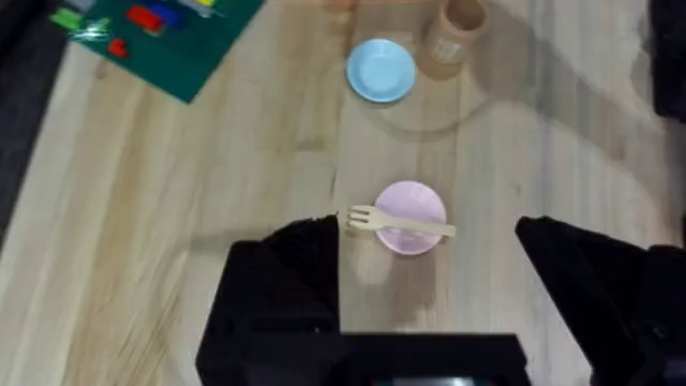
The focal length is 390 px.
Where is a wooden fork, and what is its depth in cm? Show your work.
Pixel: (368, 218)
Edge pixels: (348, 216), (448, 224)
Size in pixels = √((448 − 348)² + (224 − 216)²) = 100 px
True size ≈ 10.7 cm
Distance = focal length × true size ÷ size in pixels = 390 × 10.7 ÷ 100 = 41.7 cm
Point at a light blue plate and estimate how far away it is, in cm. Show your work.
Pixel: (382, 73)
Edge pixels: (346, 70), (415, 70)
Size in pixels = 415 − 346 = 69 px
True size ≈ 8.0 cm
Distance = focal length × true size ÷ size in pixels = 390 × 8.0 ÷ 69 = 45.2 cm
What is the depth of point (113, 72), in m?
0.434
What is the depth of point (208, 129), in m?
0.429
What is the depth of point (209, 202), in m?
0.412
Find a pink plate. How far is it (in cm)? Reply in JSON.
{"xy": [408, 199], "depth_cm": 42.5}
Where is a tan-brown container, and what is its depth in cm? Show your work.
Pixel: (458, 26)
Edge pixels: (434, 20), (475, 39)
Size in pixels = √((475 − 434)² + (39 − 20)²) = 45 px
True size ≈ 4.9 cm
Distance = focal length × true size ÷ size in pixels = 390 × 4.9 ÷ 45 = 42.5 cm
